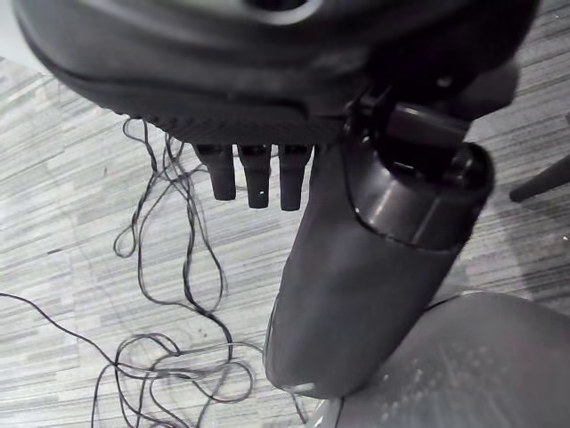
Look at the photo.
(1) By how much does the camera's distance to the spot at pixel (132,267) exceed its distance to the spot at pixel (546,228)?
Solution: 0.272m.
(2) Along the viewing direction, how far away is the spot at pixel (336,236)?
Solution: 0.106m.
(3) closer to camera: the spot at pixel (289,83) or the spot at pixel (353,201)?
Solution: The spot at pixel (289,83).
(4) How much distance lies between the spot at pixel (336,236) and the spot at pixel (132,267), point to point?
Solution: 0.832m.
(5) does the camera sit more than 1m from the spot at pixel (540,61)
Solution: Nope.
